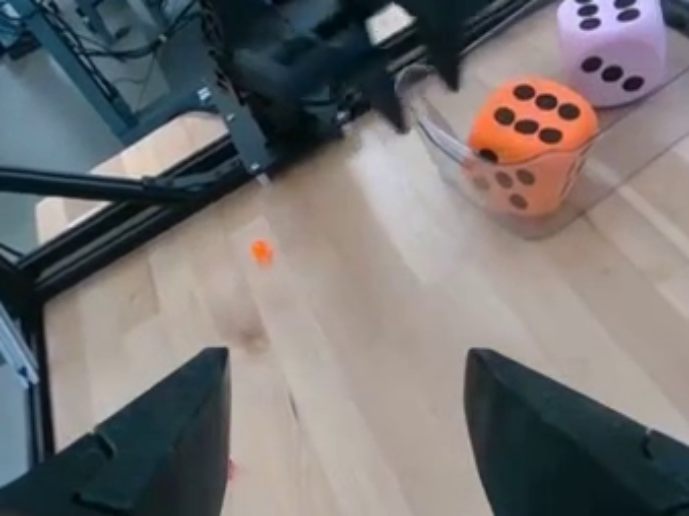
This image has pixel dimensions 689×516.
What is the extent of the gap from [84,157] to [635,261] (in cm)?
214.9

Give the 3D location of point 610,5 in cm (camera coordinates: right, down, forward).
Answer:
(22.6, -21.6, 58.2)

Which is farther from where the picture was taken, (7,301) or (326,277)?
(7,301)

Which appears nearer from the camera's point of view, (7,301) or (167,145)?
(7,301)

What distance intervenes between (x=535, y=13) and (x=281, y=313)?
0.429 m

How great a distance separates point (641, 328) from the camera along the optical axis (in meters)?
0.489

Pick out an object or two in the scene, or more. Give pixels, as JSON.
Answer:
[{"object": "clear box", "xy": [673, 25]}]

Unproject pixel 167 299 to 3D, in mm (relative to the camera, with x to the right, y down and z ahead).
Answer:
(-184, 43, 670)

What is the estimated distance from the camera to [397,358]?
1.776 ft

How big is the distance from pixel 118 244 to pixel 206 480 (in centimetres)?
68.6

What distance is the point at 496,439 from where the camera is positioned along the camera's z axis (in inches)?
3.76

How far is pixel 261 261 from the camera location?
0.656m

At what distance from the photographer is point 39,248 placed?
0.759m

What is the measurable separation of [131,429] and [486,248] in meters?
0.522

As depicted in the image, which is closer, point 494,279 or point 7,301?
point 494,279

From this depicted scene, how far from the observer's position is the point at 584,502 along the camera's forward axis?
7.4 centimetres

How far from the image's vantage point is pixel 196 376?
0.302 ft

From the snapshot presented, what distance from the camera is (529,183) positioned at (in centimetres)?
52.8
